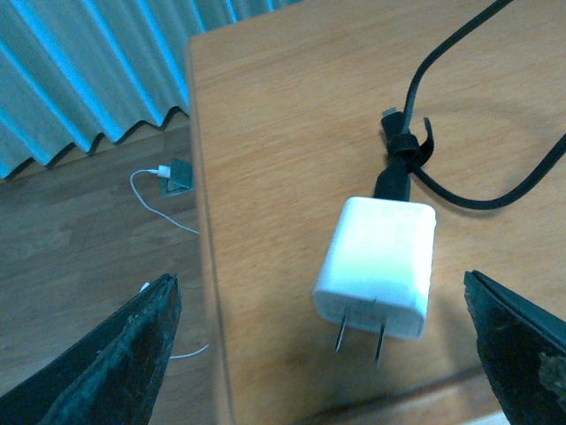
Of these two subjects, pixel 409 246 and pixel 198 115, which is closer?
pixel 409 246

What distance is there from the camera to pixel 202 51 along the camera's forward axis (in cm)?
37.5

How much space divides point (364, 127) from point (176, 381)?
65.1 cm

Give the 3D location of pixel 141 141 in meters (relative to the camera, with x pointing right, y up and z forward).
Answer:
(-0.524, 0.282, 1.300)

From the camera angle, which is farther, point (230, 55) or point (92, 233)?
point (92, 233)

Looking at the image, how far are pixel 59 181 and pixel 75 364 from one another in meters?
1.397

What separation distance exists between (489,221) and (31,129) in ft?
4.731

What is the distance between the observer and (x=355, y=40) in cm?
30.9

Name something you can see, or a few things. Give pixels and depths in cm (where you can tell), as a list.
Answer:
- black looped cable [483, 204]
- charger [378, 266]: 12.3 cm

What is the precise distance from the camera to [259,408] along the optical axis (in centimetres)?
12.9

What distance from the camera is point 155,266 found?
2.924ft

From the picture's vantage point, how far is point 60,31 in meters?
1.020

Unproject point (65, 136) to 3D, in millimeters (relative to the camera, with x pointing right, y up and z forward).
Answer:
(-780, 290, 1259)

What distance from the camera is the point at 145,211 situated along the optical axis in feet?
3.377

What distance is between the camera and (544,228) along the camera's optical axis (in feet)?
0.495

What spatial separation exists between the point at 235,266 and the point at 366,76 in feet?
0.590

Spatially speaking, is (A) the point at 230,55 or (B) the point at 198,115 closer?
(B) the point at 198,115

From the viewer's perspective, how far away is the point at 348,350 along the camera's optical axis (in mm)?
136
